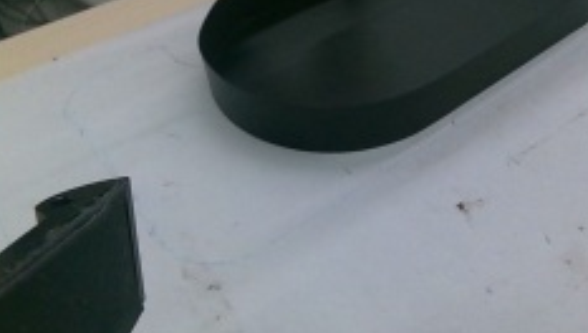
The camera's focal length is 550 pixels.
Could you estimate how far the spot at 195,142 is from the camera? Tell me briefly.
11.5 inches, roughly.

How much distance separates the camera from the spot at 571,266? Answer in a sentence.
The camera is 8.5 inches from the spot at 571,266.

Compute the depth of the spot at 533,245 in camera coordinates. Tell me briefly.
About 8.9 inches from the camera.

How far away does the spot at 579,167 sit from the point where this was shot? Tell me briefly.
About 10.0 inches from the camera.

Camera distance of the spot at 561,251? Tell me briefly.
Roughly 8.7 inches.

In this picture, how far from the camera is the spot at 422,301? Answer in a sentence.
That's 8.4 inches.

